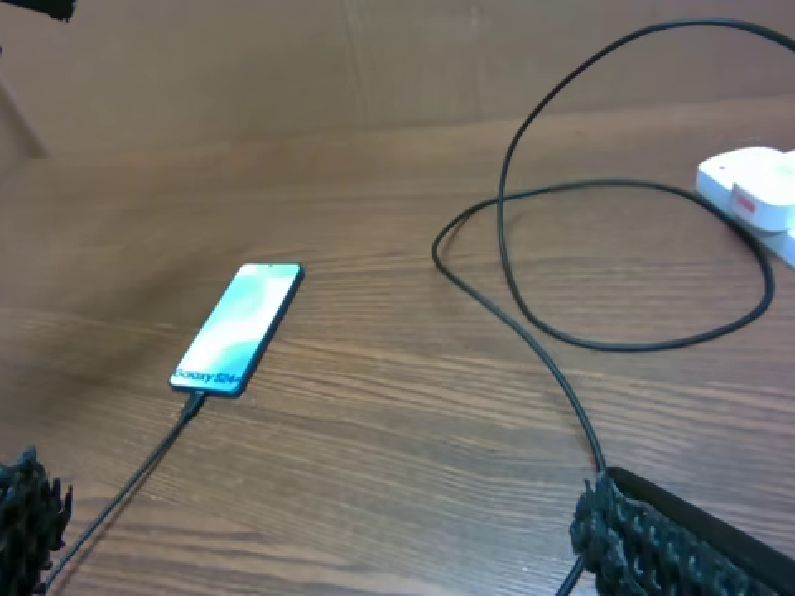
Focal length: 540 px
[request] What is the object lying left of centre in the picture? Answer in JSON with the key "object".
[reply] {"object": "smartphone"}
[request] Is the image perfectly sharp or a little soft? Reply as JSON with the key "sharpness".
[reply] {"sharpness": "a little soft"}
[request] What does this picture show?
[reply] A phone with a lit screen and a cable plugged into it lies on a brown wood-grain surface, with a looping black cable and a white electrical device to the right and dark, ridged gripper fingers at the bottom edges.
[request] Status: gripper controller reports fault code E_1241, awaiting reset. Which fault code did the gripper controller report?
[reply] Fault code E_1241
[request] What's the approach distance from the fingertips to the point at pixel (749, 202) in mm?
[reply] 307
